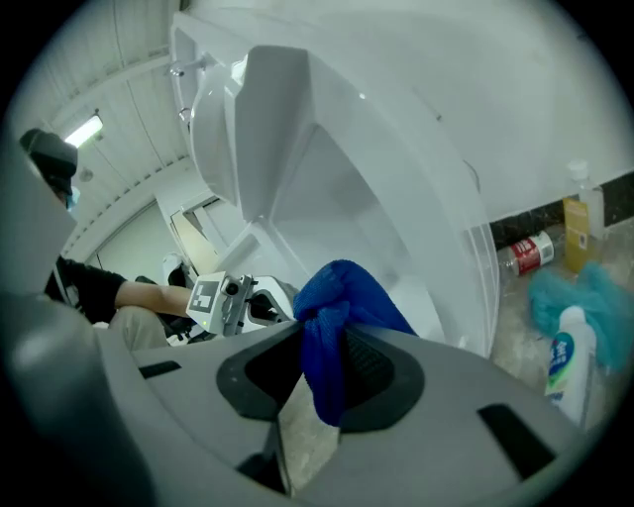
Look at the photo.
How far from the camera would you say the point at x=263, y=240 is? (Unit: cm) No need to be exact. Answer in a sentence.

The depth of the point at x=263, y=240 is 31 cm.

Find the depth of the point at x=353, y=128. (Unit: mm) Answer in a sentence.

The point at x=353, y=128 appears at a camera distance of 76 mm.

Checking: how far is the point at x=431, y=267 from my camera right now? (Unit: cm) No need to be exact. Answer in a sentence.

Looking through the camera, the point at x=431, y=267 is about 9 cm away.

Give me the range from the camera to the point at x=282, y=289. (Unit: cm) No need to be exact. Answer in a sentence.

Along the camera's viewing axis, the point at x=282, y=289 is 19 cm out.

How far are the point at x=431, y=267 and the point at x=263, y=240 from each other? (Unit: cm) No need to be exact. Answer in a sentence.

The straight-line distance between the point at x=431, y=267 and the point at x=263, y=240 is 30 cm.

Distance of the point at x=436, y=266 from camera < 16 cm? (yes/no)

yes

